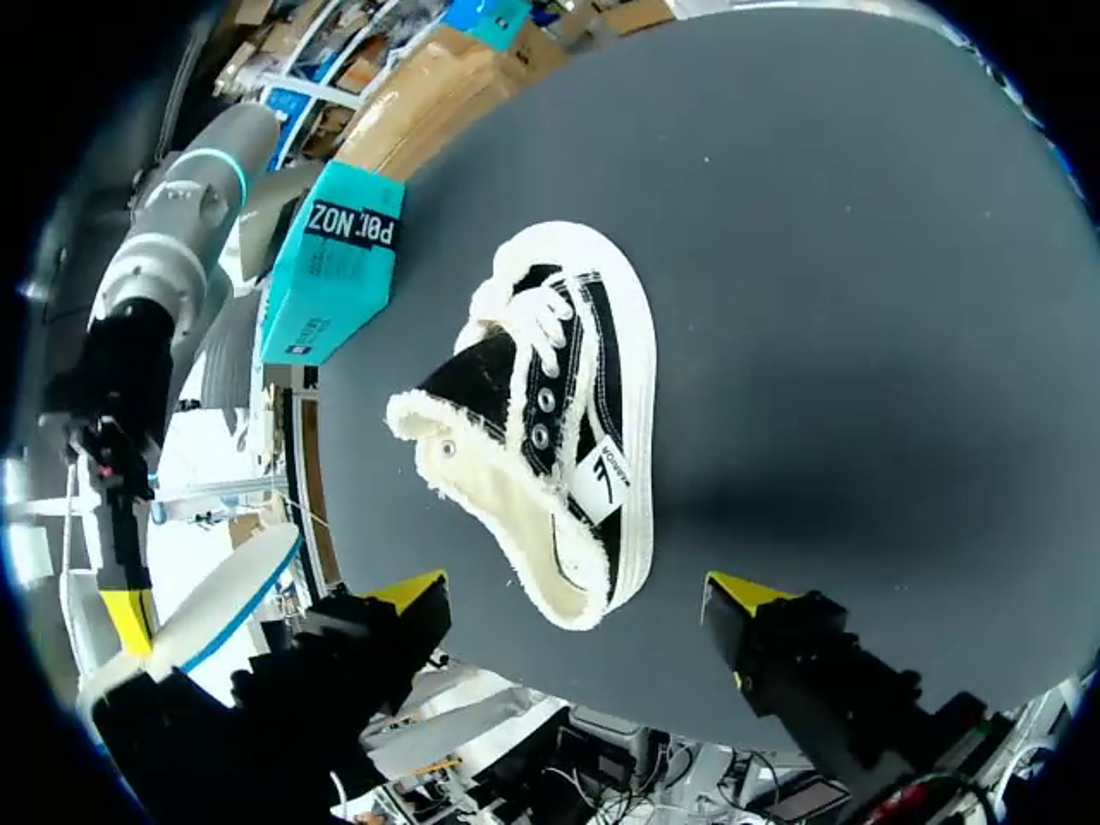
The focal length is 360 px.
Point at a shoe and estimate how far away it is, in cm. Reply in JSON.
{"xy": [528, 428], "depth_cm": 15.3}
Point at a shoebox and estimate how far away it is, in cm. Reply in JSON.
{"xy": [334, 265], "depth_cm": 34.2}
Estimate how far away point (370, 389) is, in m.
0.447
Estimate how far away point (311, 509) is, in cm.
103.8
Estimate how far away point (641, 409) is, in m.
0.202
